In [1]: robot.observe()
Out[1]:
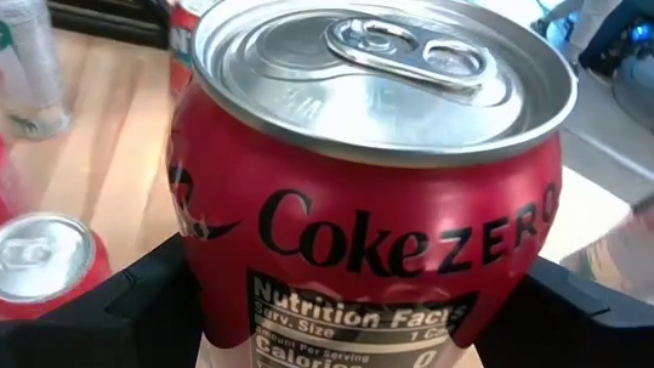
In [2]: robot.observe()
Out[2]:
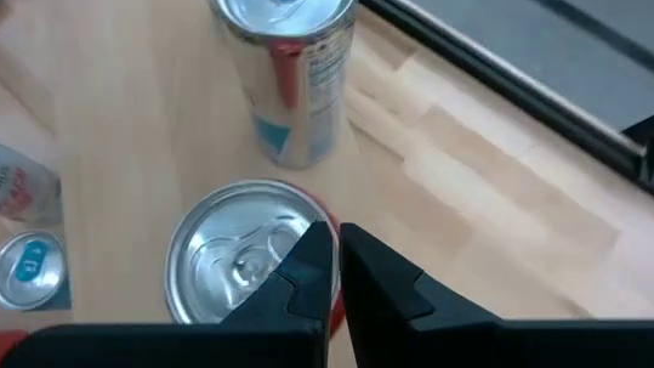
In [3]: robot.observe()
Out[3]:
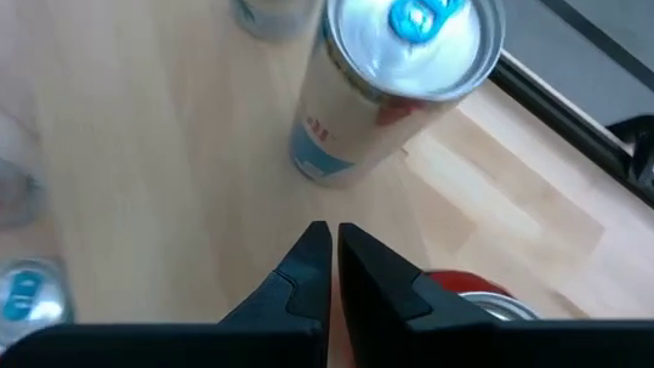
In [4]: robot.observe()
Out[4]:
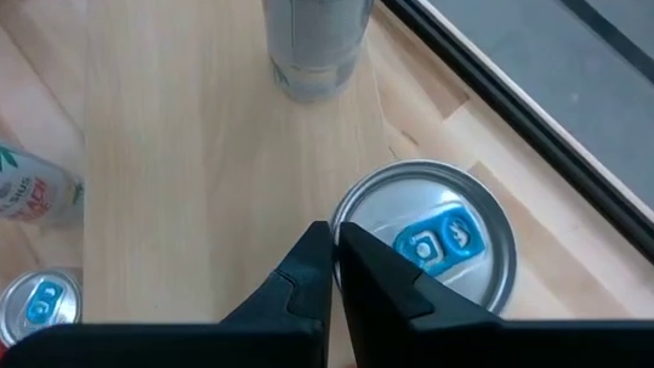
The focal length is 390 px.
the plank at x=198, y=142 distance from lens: 0.252 m
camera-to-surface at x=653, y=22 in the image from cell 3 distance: 1.567 m
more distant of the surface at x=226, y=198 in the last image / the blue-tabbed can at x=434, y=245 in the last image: the surface at x=226, y=198 in the last image
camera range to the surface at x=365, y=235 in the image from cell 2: 0.097 m
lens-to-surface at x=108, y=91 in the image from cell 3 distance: 0.225 m
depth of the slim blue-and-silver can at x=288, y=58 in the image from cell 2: 0.142 m
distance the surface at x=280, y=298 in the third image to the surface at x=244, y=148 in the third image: 0.177 m
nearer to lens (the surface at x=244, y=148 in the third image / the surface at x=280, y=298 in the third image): the surface at x=280, y=298 in the third image
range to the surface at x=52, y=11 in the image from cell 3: 0.229 m
